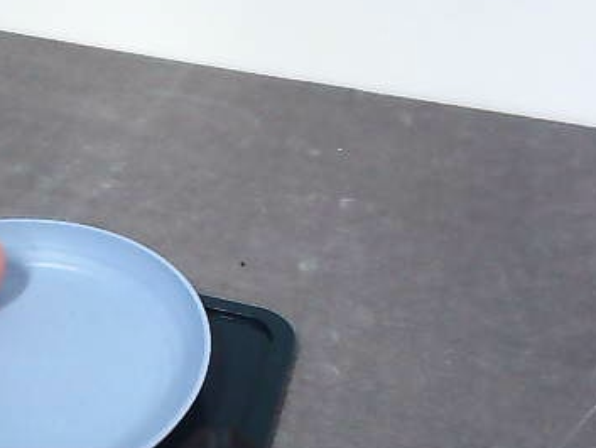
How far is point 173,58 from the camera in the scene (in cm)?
72.2

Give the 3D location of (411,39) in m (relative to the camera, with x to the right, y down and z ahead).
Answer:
(0.096, -0.158, 0.685)

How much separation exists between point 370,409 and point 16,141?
341mm

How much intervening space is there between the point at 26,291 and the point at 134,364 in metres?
0.08

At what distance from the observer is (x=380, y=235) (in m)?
0.52

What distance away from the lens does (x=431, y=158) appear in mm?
623

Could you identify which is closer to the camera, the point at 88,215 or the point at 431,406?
the point at 431,406

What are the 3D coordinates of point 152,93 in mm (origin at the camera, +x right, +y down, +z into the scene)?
(-125, -112, 658)

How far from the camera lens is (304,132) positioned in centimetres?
63.2

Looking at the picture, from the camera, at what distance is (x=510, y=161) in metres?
0.64

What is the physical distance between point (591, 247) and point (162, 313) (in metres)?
0.31

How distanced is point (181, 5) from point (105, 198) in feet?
0.84

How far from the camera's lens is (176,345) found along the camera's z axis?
0.38 m

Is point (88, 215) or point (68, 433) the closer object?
point (68, 433)

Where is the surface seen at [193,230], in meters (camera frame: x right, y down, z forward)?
(-0.069, 0.004, 0.498)

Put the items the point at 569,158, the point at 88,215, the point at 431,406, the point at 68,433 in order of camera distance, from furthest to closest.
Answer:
the point at 569,158 > the point at 88,215 > the point at 431,406 > the point at 68,433

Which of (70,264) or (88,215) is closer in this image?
(70,264)

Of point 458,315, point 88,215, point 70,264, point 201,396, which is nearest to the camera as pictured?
point 201,396

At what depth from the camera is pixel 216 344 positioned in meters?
0.41

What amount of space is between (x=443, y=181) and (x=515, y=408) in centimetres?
22.7

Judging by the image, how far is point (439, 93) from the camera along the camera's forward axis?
70.7 cm

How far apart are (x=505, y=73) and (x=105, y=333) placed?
44.8 cm

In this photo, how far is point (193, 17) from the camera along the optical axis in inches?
27.56
